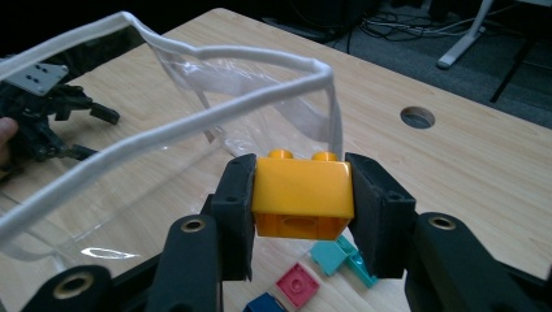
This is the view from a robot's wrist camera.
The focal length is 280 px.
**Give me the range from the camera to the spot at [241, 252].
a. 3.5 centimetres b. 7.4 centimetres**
b.

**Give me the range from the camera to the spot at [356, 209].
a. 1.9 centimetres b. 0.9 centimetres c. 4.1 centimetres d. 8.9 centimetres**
d.

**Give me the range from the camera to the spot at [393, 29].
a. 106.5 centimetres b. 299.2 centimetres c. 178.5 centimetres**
c.

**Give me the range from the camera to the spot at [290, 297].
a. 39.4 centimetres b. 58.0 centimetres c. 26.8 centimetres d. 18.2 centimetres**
c.

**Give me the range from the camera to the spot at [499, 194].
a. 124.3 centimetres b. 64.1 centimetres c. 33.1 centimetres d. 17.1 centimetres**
c.

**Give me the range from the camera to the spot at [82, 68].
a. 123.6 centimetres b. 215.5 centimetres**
a.

